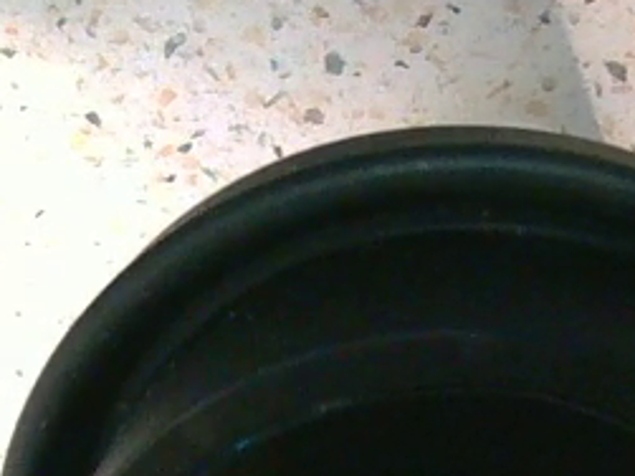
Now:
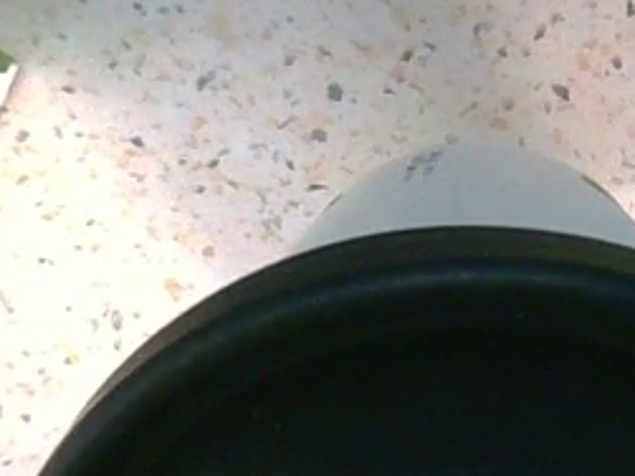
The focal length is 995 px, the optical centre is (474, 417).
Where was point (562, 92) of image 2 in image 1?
[618, 70]
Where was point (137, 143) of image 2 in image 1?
[94, 120]
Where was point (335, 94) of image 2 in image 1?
[334, 66]
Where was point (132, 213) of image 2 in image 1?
[90, 205]
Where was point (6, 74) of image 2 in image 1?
out of view
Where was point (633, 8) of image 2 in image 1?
out of view
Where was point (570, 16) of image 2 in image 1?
out of view
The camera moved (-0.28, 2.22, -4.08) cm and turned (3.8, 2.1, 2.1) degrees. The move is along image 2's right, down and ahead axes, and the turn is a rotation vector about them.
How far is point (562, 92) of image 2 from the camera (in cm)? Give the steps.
Same point in image 1: (618, 70)
Lens distortion: small
With the camera's turn undone = (618, 70) rotated by (-3.8, -2.1, -2.1) degrees = (567, 140)
Shift in y = 140 - 92 = 48 px
Pixels from centre = 140 - 417 = -277 px
Depth = (focal length * move down - pixels from centre * move ahead) / shift = (995 * 2.22 - (-277) * (-4.08)) / 48 = (2208.9 - 1130.16) / 48 = 1078.74 / 48 = 22.5 cm
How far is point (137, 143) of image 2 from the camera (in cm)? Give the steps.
Same point in image 1: (94, 120)
Lens distortion: small
With the camera's turn undone = (94, 120) rotated by (-3.8, -2.1, -2.1) degrees = (49, 201)
Shift in x = 49 - 137 = -88 px
Pixels from centre = 49 - 474 = -425 px
Depth = (focal length * move right - pixels from centre * move ahead) / shift = (995 * (-0.28) - (-425) * (-4.08)) / (-88) = (-278.6 - 1734) / (-88) = -2012.6 / (-88) = 22.9 cm
